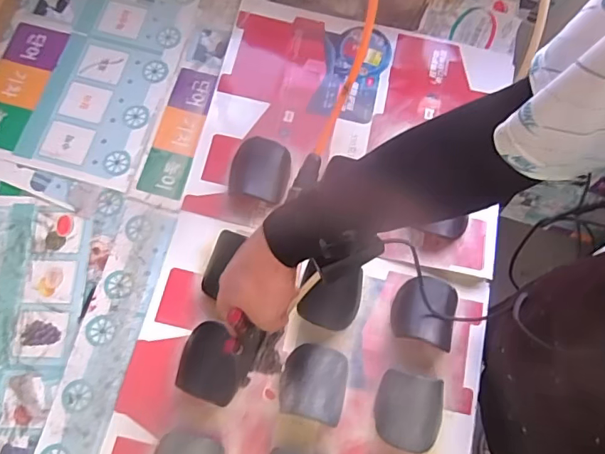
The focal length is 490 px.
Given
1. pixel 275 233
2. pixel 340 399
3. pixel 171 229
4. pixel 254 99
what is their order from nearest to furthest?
pixel 275 233, pixel 340 399, pixel 171 229, pixel 254 99

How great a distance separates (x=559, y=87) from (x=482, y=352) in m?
0.504

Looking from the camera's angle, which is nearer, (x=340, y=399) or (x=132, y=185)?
(x=340, y=399)

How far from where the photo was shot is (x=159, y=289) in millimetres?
686

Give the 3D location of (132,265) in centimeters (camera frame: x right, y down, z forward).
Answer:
(-24.1, 5.5, 69.6)

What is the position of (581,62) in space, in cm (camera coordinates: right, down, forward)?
(14.7, -8.7, 25.8)

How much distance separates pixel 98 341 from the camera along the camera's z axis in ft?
2.136

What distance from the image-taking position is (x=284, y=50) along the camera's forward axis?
81.4cm

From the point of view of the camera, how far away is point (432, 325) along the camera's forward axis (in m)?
0.646

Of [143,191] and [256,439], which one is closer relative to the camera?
[256,439]

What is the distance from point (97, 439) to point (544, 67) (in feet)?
2.095

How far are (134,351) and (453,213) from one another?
45.7 centimetres

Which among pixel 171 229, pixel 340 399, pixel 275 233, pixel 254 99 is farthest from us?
pixel 254 99

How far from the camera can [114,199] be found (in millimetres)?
727

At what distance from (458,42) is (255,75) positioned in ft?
1.154

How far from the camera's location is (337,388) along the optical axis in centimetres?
62.3

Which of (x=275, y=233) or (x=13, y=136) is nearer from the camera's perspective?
(x=275, y=233)

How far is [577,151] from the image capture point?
297 mm

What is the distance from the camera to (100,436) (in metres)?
0.624

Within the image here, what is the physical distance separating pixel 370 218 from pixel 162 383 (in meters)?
0.379

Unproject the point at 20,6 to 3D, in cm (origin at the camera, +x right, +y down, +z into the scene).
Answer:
(-47.6, -37.2, 82.6)

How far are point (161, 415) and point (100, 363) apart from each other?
0.106m

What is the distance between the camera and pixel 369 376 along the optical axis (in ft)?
2.201
